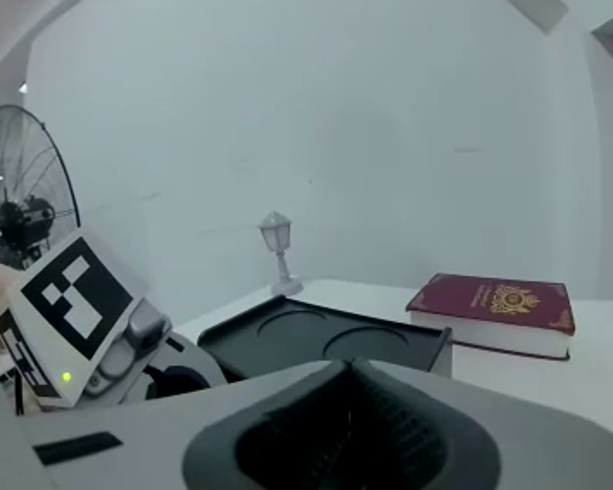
[request] Depth of the point at x=156, y=80 from the viewer? Roughly is fine.
[reply] Its depth is about 0.86 m.
[request] Depth of the point at x=458, y=159 from the viewer? Roughly is fine.
[reply] Its depth is about 0.72 m.
[request] Depth of the point at x=524, y=363 from the viewer? Roughly is fine.
[reply] Its depth is about 0.26 m.
[request] Depth of the point at x=330, y=235 from the viewer? Roughly is fine.
[reply] Its depth is about 0.86 m.
